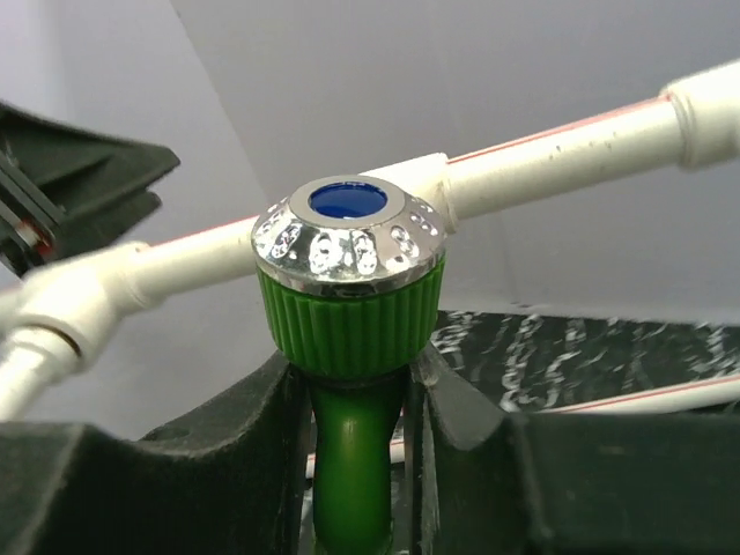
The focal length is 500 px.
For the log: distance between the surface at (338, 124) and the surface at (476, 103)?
~206 millimetres
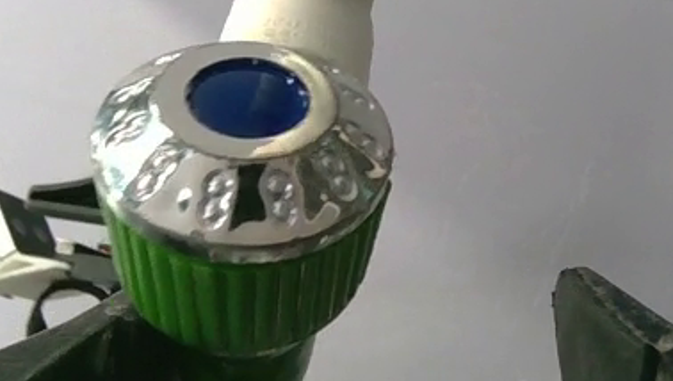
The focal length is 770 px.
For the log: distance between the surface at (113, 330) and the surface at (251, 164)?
~34 millimetres
